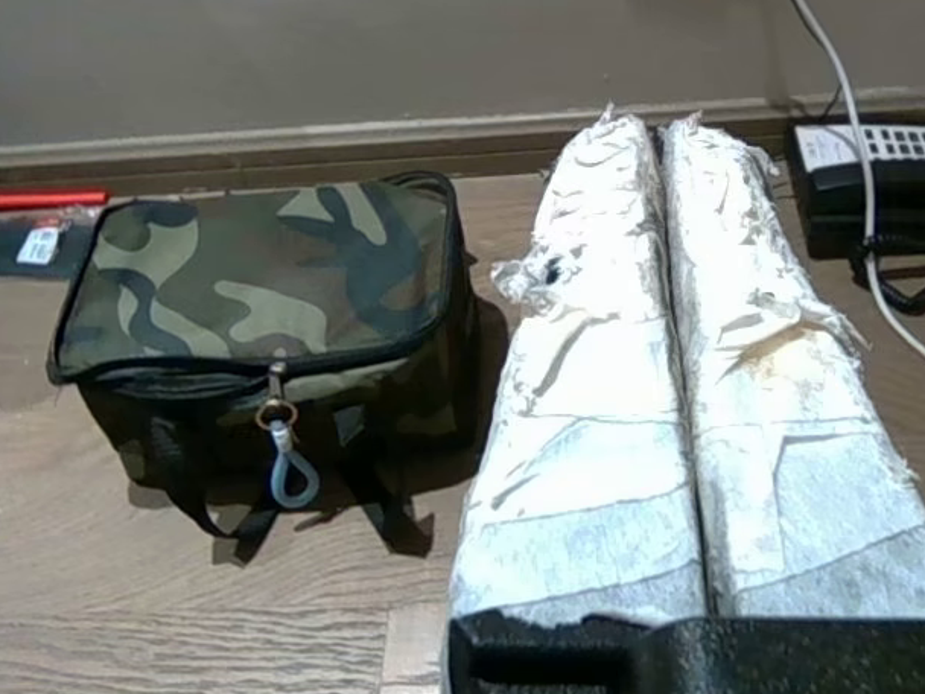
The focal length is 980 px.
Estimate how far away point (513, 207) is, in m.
1.082
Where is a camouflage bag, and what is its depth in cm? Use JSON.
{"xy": [267, 334], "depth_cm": 75.4}
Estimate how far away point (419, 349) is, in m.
0.751
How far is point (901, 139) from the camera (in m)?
1.031
